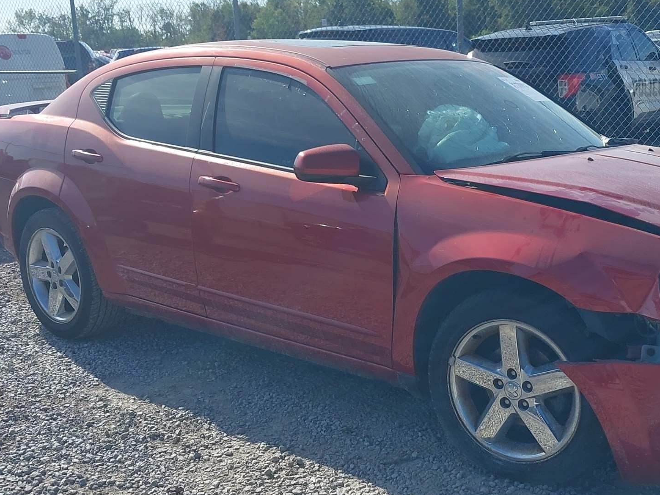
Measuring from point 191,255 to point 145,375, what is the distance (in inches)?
30.8

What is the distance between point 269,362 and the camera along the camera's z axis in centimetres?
491

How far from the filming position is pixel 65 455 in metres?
3.96

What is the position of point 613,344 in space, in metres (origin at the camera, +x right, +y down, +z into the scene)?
(0.99, 0.34, 3.16)

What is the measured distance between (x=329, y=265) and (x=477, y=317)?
0.76 meters

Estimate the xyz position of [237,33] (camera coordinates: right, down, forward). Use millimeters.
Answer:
(-1092, -2541, 11189)

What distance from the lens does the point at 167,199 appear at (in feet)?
14.9

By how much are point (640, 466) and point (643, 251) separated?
73 cm

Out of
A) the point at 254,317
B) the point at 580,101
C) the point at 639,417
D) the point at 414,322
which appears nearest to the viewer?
the point at 639,417

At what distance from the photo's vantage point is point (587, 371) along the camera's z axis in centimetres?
307

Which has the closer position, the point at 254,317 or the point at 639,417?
the point at 639,417

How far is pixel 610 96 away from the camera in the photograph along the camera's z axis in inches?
403

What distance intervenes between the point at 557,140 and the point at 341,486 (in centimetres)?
188

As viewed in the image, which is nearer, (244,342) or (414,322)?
(414,322)

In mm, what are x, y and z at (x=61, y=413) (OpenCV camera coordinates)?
(-1242, 772, 4420)

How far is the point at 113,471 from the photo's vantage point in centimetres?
379

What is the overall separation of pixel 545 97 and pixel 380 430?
1990 millimetres

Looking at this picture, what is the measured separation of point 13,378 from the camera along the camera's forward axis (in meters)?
4.91

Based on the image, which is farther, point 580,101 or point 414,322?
point 580,101

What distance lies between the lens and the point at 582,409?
10.4ft

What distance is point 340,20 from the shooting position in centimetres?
1340

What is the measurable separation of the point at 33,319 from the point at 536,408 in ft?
12.2

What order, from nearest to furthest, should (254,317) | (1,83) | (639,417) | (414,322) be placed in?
1. (639,417)
2. (414,322)
3. (254,317)
4. (1,83)
